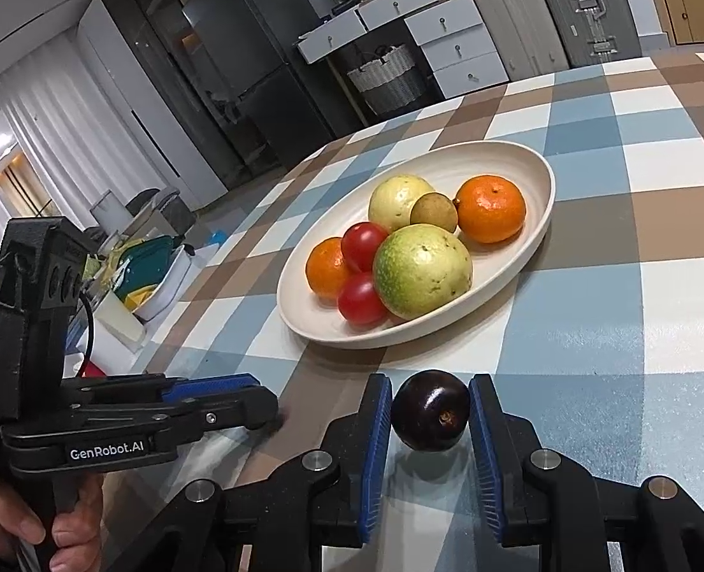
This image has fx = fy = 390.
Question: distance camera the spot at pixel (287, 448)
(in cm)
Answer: 19.9 centimetres

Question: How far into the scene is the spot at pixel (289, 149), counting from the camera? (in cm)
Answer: 241.4 centimetres

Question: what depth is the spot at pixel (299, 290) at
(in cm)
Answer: 27.9 centimetres

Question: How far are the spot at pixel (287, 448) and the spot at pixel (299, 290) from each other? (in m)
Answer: 0.116 metres

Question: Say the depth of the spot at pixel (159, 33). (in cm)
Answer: 218.9 centimetres

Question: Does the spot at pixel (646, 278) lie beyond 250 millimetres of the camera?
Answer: no

